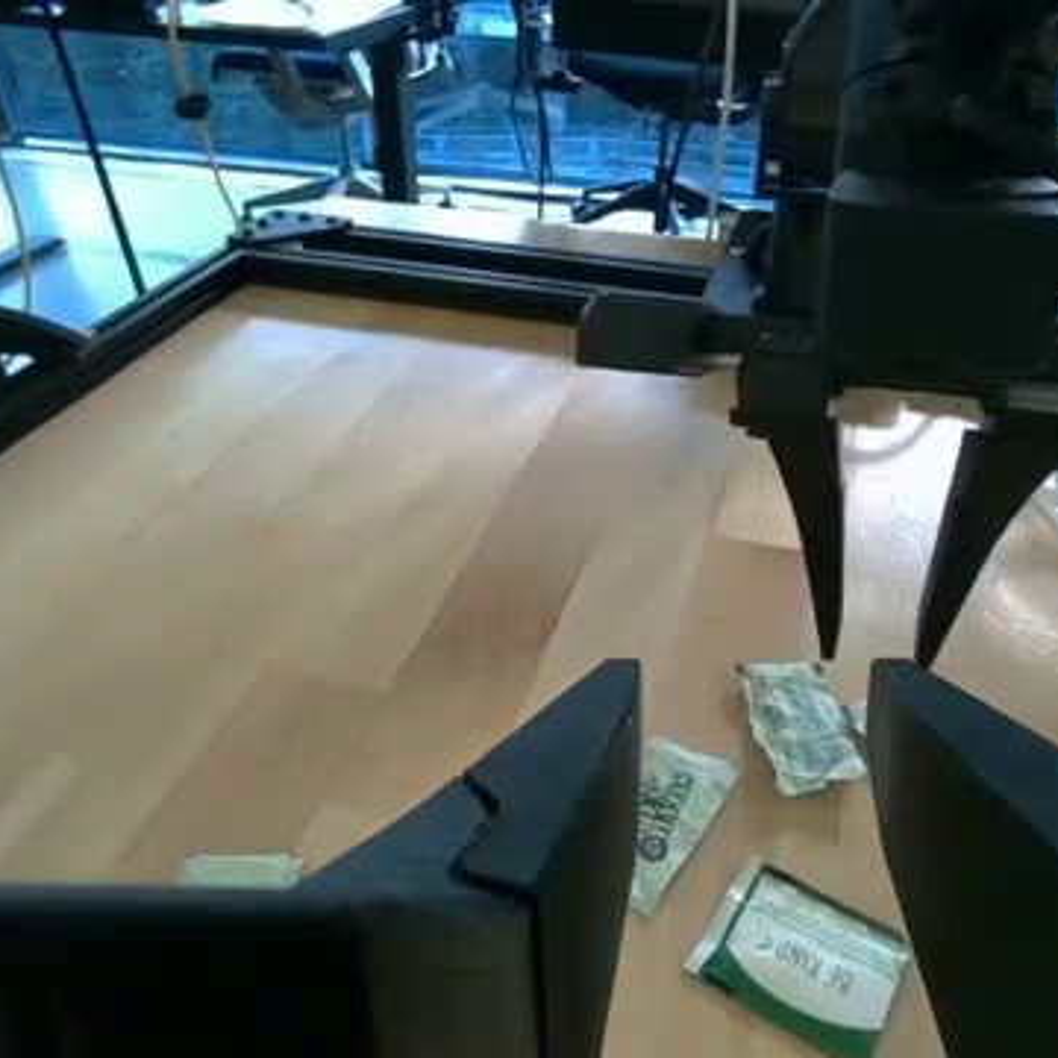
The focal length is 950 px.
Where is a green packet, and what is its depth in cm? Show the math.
Pixel: (792, 953)
Endpoints: (715, 915), (889, 1007)
Size in the image = √((889 − 715)² + (1007 − 915)²) = 197 px
Physical size ≈ 5.1 cm
Distance = focal length × physical size / size in the image = 950 × 5.1 / 197 = 24.6 cm
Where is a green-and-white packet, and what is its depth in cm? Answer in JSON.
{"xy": [797, 724], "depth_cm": 33.3}
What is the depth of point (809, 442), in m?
0.254
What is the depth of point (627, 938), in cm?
26.4
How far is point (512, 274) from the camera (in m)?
0.612
